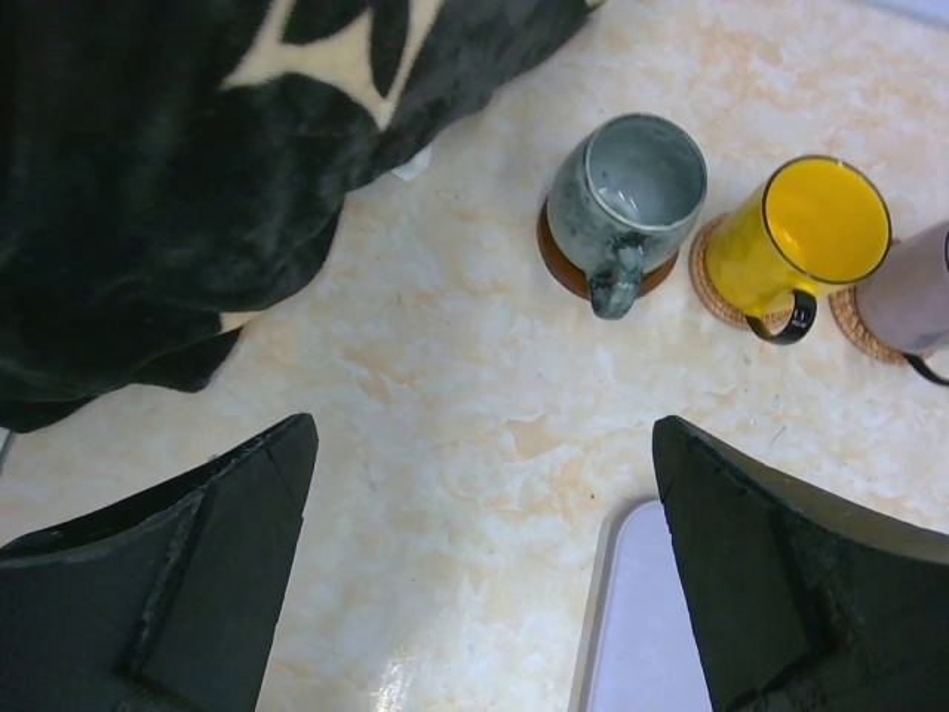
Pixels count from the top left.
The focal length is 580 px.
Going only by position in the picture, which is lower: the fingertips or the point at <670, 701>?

the point at <670, 701>

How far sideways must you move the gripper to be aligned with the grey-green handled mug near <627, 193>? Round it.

0.10 meters right

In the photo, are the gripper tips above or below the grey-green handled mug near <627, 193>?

below

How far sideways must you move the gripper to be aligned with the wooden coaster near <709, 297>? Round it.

0.17 meters right

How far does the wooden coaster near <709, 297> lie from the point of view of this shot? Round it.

0.44 meters

